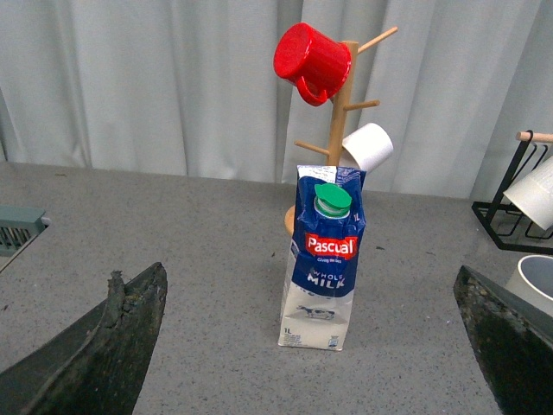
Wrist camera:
<question>Gripper needs to face the small plain white cup near (538, 294). What's the shift across and up/down? Answer in a sentence.</question>
<answer>The planar move that aligns the end effector with the small plain white cup near (538, 294) is 26.3cm right and 18.4cm down.</answer>
<question>how should the end effector move to reach the red mug, relative to itself
Answer in a sentence.</question>
<answer>The end effector reaches the red mug with its fingertips after moving 3.2cm right, 2.1cm up and 35.2cm forward.</answer>
<question>L/R offset to the wooden mug tree from the tips? Answer in a sentence.</question>
<answer>The lateral shift required before the jaws line up with the wooden mug tree is 8.1cm right.</answer>
<question>If the gripper moves 7.7cm in the direction it points, is it still short of the small plain white cup near (538, 294), or not?</question>
<answer>Yes</answer>
